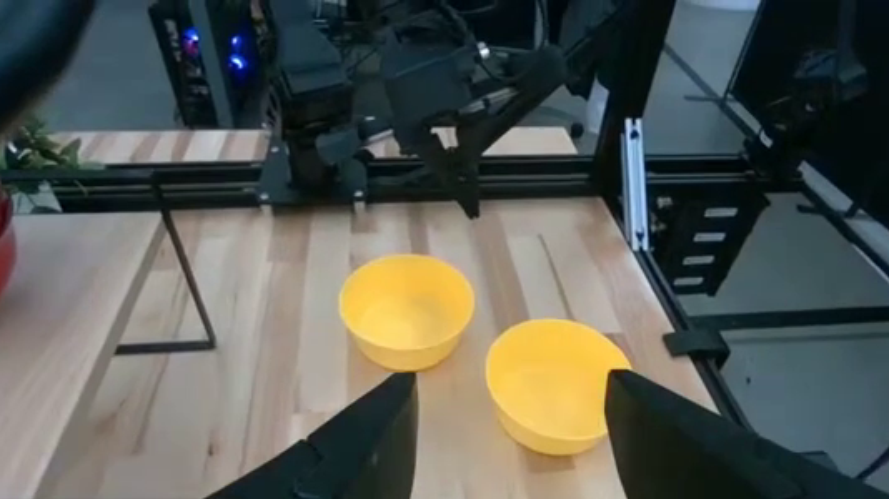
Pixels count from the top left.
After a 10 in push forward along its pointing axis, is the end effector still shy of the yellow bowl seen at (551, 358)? yep
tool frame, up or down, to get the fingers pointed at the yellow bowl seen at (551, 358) down
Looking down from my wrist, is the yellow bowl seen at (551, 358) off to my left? nope
